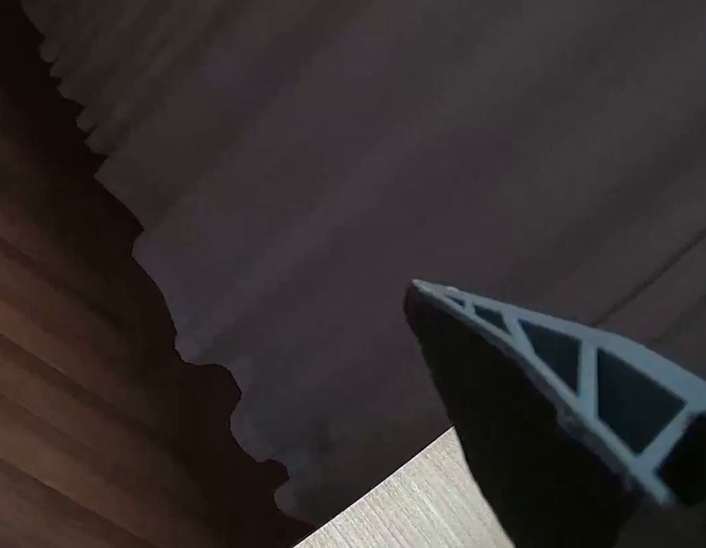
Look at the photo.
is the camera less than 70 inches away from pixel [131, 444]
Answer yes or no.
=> yes
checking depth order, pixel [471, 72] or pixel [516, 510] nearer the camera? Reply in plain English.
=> Going with pixel [516, 510].
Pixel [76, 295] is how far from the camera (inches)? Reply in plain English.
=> Maybe 51.5 inches.
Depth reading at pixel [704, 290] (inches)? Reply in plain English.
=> About 41.2 inches from the camera.
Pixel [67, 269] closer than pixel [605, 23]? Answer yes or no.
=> no
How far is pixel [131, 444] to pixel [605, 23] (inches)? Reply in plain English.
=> roughly 42.8 inches
